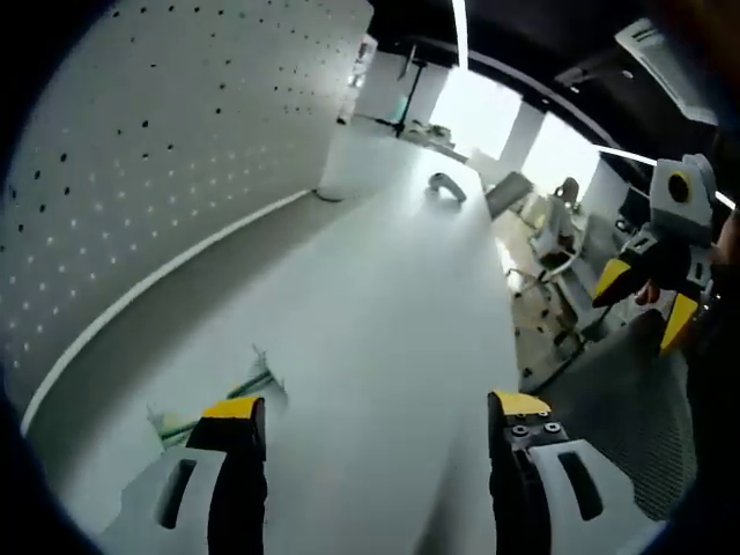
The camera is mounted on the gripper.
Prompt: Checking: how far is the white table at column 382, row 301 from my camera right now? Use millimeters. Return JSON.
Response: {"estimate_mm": 256}

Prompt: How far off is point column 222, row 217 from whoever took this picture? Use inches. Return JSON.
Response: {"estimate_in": 9.6}

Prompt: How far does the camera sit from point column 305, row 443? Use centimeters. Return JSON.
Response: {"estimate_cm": 13.2}

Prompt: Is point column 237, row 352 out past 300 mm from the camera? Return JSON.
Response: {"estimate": false}

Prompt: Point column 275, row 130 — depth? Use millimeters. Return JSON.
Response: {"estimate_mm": 244}

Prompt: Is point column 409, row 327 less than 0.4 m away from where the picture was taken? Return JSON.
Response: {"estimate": true}

